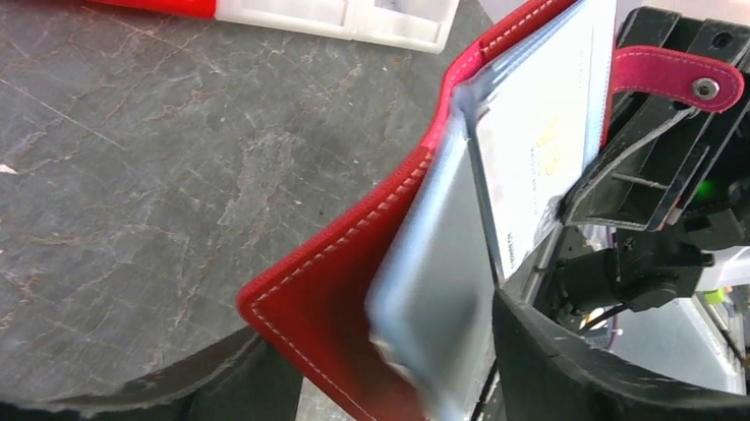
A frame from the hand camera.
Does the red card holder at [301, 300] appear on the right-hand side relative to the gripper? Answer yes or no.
no
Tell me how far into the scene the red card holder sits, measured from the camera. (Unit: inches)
3.9 inches
